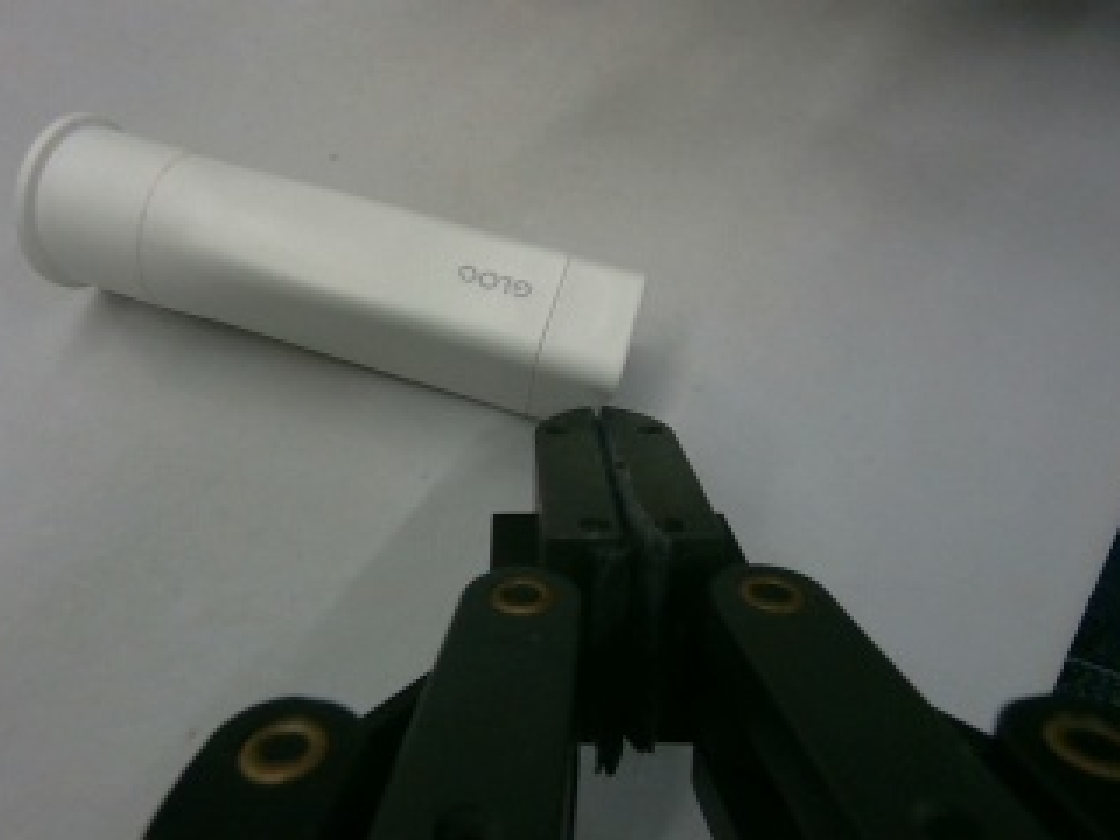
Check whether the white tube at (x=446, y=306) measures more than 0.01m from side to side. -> yes
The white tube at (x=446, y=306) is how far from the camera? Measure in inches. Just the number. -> 4.1
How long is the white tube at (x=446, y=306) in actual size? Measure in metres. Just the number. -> 0.088
